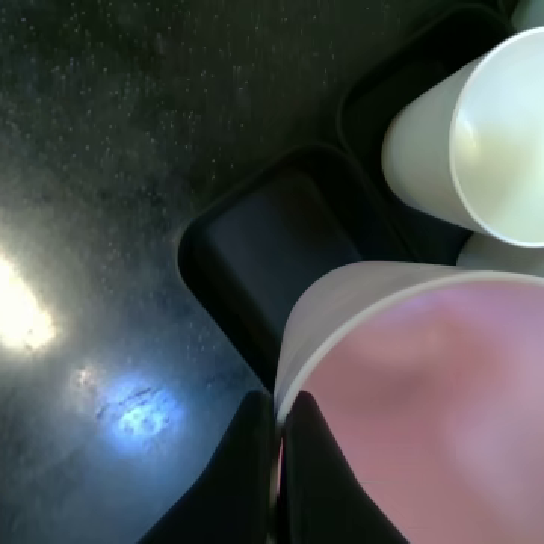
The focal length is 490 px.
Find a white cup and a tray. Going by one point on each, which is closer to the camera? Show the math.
White cup: at (510, 153), depth: about 20.0 cm
Tray: at (298, 224), depth: about 24.8 cm
Compare the depths: 20.0 < 24.8
Closer: white cup
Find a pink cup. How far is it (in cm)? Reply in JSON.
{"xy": [493, 387], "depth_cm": 13.7}
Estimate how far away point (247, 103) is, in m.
0.238
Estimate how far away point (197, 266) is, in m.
0.242
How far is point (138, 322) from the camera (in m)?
0.240
